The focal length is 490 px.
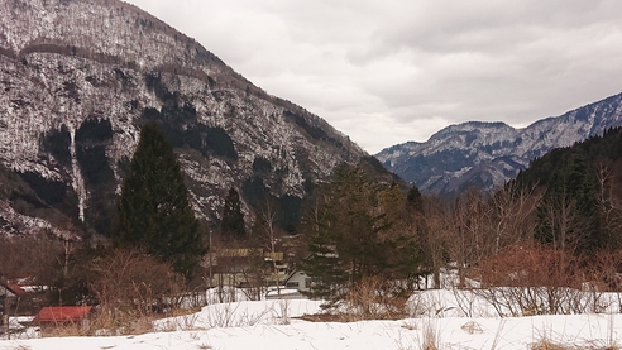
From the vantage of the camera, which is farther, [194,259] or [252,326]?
[194,259]

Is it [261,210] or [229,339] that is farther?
[261,210]

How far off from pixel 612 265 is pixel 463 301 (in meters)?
3.89

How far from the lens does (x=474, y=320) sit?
707 centimetres

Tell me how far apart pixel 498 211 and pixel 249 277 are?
65.1ft

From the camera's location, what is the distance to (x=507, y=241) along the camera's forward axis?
106ft

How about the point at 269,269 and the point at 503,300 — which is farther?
the point at 269,269

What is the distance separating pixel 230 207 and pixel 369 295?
48672mm

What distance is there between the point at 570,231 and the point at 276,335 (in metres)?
33.3

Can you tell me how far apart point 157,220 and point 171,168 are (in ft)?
11.9

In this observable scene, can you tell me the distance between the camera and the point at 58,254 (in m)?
38.7

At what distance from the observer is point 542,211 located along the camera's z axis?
37.9 meters

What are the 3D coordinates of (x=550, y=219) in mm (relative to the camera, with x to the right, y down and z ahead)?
(16927, 3128, 33355)

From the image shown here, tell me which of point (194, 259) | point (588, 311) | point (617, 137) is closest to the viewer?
point (588, 311)

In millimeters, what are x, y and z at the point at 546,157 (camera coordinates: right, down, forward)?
(35691, -2642, 72127)

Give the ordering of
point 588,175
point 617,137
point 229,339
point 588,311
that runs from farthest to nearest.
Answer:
point 617,137 > point 588,175 > point 588,311 > point 229,339

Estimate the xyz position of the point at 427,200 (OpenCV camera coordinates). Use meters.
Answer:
(13.05, 2.85, 53.59)

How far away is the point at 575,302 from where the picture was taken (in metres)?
9.50

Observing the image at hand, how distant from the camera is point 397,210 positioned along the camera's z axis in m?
38.3

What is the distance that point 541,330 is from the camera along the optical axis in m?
5.88

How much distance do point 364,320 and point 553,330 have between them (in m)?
3.01

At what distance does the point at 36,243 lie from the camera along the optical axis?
6488cm

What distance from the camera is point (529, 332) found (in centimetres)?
590
